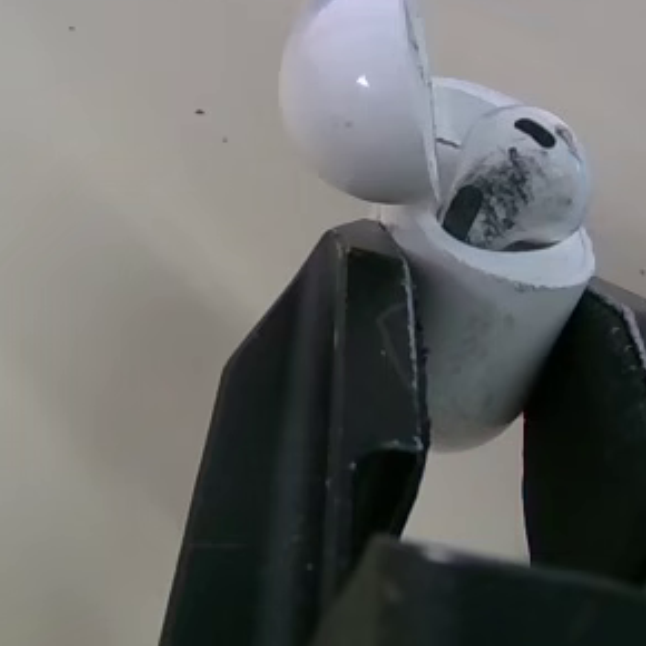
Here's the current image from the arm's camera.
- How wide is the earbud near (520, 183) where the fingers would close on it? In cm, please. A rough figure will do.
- I'd put it at 1 centimetre.
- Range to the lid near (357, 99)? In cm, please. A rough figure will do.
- I'd estimate 7 centimetres.
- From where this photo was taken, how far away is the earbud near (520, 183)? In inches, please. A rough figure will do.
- I'd say 3 inches.
